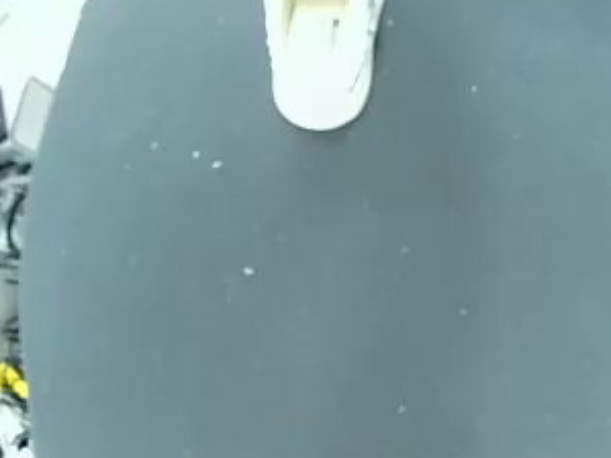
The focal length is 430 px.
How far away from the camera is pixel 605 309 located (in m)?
0.30

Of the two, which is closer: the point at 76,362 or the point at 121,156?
the point at 76,362

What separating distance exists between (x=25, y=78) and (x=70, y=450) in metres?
1.11

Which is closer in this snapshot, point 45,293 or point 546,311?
point 546,311

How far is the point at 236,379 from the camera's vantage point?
319 mm

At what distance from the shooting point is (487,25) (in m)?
0.36

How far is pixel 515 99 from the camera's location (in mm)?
344

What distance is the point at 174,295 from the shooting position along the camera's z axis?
0.34 meters

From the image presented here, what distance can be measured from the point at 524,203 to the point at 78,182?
1.319 feet

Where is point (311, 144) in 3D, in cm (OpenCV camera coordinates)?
(0.4, -7.1, 35.2)

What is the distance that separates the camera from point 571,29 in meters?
0.36

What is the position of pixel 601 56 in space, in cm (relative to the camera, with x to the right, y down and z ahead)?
(30.0, -20.2, 34.8)

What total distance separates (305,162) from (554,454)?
1.063ft

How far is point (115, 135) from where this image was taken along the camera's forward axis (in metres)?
0.38

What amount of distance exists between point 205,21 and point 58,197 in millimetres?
224

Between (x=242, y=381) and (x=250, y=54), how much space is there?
290mm

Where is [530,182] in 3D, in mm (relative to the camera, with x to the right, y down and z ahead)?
(187, -46, 326)

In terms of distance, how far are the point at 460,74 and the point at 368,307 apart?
0.22m

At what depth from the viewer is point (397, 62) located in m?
0.36

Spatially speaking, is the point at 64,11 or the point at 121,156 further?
the point at 64,11

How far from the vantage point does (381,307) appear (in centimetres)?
31.9

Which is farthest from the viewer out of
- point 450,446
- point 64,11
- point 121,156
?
point 64,11

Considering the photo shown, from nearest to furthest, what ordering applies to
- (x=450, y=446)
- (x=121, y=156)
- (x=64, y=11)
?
(x=450, y=446) → (x=121, y=156) → (x=64, y=11)
